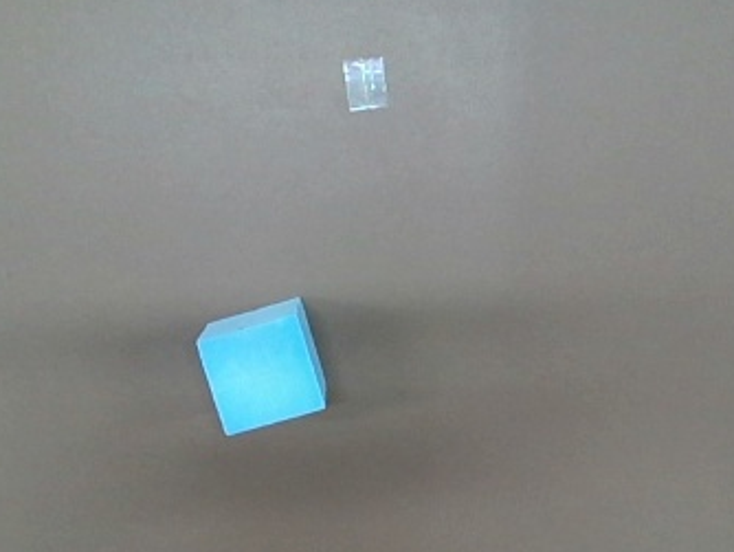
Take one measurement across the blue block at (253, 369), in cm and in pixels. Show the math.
Real span ≈ 6.4 cm
Edge pixels: (210, 383), (315, 351)
Apparent span = sqrt((315 - 210)^2 + (383 - 351)^2) = 110 px
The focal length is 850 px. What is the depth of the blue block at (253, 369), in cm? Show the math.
Distance from the camera = focal length * real span / apparent span = 850 * 6.4 / 110 = 49.5 cm
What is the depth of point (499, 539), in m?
0.58
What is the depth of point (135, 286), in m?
0.54
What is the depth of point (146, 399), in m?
0.56
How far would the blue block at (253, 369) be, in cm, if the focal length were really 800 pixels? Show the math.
Distance from the camera = focal length * real span / apparent span = 800 * 6.4 / 110 = 46.5 cm
